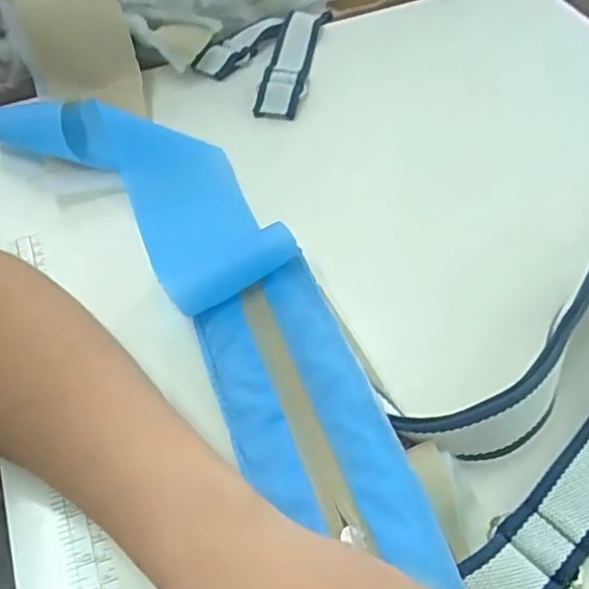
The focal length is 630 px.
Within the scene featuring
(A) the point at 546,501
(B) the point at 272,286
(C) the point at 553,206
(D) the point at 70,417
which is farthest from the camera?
(C) the point at 553,206

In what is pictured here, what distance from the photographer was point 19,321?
270mm

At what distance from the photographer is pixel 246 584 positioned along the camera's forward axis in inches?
8.43

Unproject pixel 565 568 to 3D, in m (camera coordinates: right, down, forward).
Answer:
(0.115, 0.117, 0.269)

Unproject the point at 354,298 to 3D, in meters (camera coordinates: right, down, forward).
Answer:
(0.049, 0.004, 0.535)

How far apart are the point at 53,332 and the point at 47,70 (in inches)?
13.78

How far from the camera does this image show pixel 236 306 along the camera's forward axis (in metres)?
0.35

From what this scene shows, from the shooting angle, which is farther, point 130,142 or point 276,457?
point 130,142

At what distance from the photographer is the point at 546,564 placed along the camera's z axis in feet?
0.88

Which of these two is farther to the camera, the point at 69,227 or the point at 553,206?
the point at 553,206

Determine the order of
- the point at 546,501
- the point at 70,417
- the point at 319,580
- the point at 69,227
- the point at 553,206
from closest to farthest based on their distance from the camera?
1. the point at 319,580
2. the point at 70,417
3. the point at 546,501
4. the point at 69,227
5. the point at 553,206

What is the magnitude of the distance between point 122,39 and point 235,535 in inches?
16.40

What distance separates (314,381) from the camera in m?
0.31

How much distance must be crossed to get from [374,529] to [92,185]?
30.6 centimetres

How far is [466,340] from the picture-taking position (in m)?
0.52

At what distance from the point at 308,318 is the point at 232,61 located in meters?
0.29

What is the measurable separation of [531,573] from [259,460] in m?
0.13

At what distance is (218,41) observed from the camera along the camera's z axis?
53.7cm

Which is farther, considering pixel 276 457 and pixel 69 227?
pixel 69 227

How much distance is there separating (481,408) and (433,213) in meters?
0.27

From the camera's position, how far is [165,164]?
17.62 inches

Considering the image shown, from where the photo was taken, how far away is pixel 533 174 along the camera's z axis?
52.1 centimetres

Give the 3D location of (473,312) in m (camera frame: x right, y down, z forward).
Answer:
(0.144, 0.015, 0.524)
